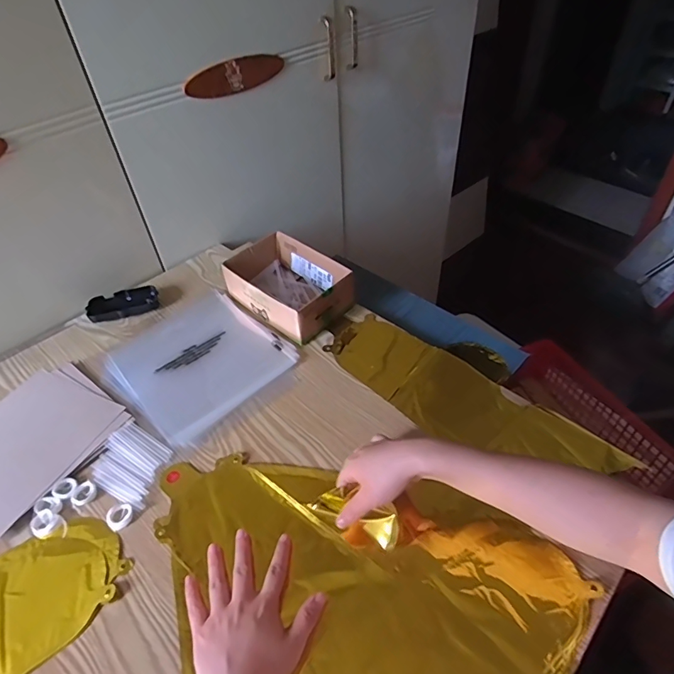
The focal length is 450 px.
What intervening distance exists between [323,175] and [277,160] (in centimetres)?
11.4

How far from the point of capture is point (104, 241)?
0.767 metres

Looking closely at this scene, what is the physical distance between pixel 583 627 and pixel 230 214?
3.210 ft

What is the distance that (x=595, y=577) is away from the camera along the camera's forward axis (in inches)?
17.77

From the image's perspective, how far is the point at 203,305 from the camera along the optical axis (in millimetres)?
764

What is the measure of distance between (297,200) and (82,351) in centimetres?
61.5

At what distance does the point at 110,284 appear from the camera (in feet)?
2.618

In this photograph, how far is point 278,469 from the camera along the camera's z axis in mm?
547

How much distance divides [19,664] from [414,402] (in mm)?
489

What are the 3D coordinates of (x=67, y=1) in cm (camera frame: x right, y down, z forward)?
(-49.3, -61.4, 82.9)

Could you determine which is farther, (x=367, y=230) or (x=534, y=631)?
(x=367, y=230)

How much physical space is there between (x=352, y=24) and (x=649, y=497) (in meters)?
0.907

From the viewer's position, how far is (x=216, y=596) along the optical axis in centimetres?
43.8

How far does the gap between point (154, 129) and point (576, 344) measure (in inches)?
76.56

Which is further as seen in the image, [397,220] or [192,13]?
[397,220]

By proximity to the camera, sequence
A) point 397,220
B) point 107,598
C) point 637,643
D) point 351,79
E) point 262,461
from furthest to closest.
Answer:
point 397,220, point 351,79, point 637,643, point 262,461, point 107,598

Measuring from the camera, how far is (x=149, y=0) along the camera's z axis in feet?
2.810

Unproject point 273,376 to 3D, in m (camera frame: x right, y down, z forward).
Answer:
(-0.091, 0.056, 0.649)

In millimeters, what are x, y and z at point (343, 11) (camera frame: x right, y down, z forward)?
(13, -617, 858)

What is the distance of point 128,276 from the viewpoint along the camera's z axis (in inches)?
31.99

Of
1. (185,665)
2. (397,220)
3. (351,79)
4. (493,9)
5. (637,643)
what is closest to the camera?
(185,665)

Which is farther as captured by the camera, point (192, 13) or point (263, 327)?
point (192, 13)

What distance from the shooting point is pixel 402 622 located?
1.413 feet
